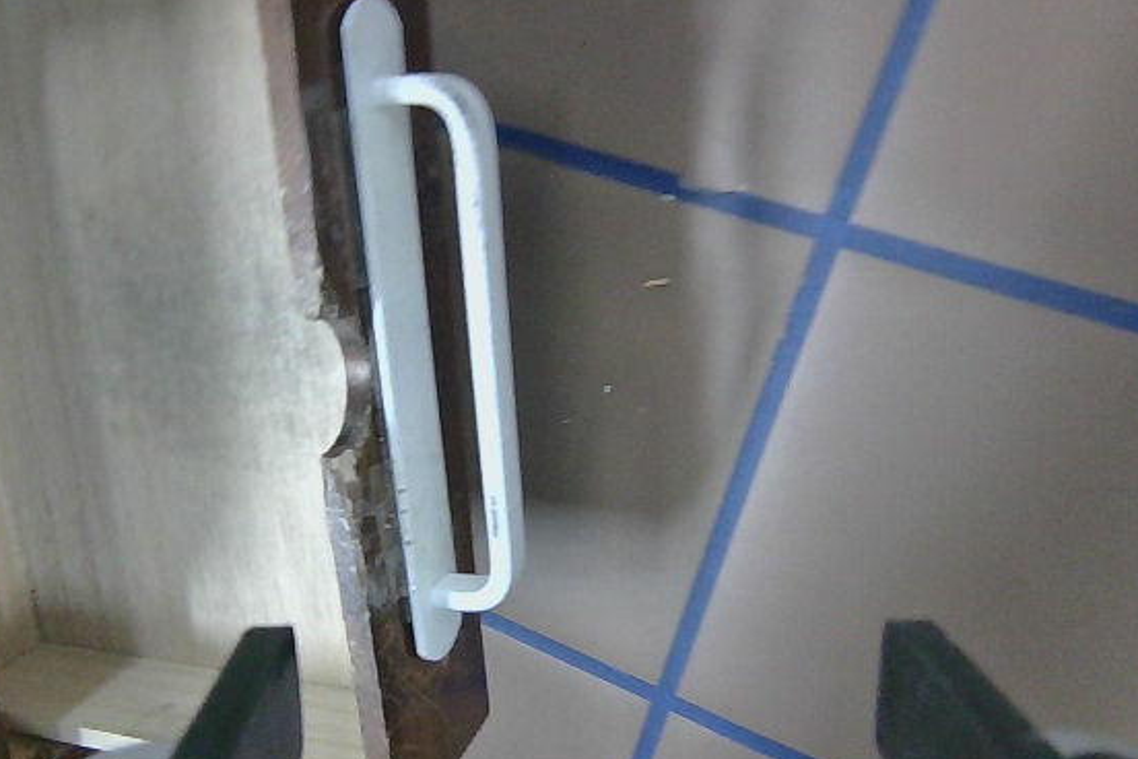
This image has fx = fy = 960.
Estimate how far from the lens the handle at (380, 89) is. 0.262 m
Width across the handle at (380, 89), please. 0.039 m
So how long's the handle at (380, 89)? 0.161 m
